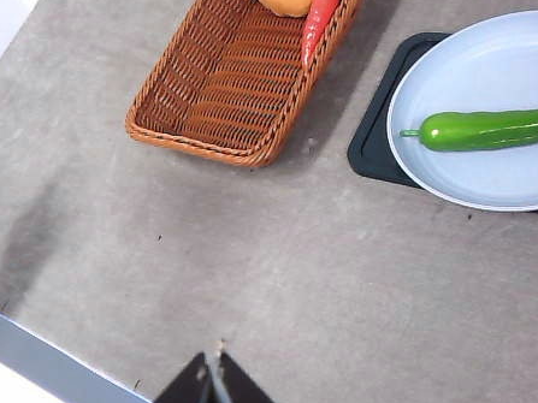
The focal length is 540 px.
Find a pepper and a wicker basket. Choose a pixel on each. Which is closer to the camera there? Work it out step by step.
Pepper: pixel (502, 128), depth ≈ 42.5 cm
Wicker basket: pixel (228, 100), depth ≈ 59.8 cm
Comparison: 42.5 < 59.8
Closer to the camera: pepper
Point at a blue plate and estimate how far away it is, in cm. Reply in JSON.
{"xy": [491, 179], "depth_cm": 44.1}
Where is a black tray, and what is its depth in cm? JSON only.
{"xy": [372, 128], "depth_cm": 51.2}
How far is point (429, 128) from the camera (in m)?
0.450
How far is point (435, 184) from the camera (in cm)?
45.3
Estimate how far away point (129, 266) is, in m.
0.581
